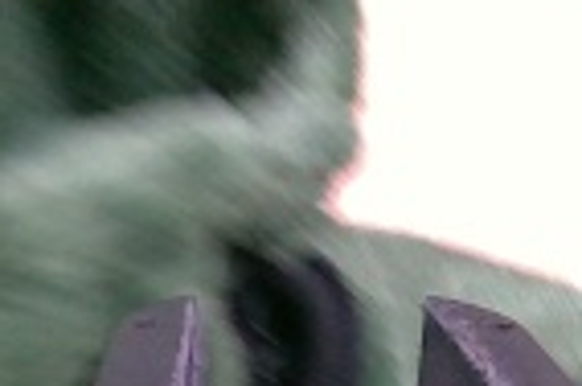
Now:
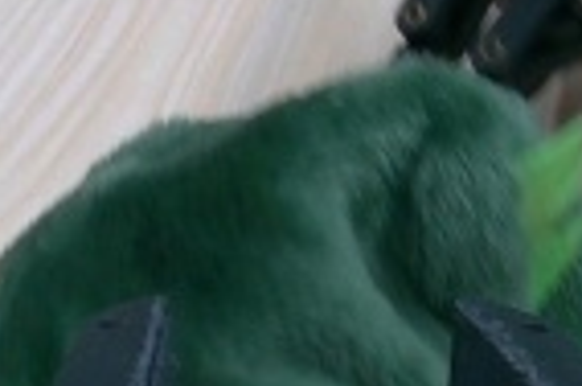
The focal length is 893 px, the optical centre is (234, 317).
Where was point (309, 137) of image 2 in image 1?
moved
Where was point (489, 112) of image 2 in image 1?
moved
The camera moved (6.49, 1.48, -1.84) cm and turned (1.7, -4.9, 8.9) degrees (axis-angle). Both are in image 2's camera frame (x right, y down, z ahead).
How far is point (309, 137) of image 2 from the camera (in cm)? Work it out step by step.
Match in image 1: it moved, so can't triangulate
Depth ≈ 14.9 cm
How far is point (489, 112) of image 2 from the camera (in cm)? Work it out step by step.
Match in image 1: it moved, so can't triangulate
Depth ≈ 15.6 cm
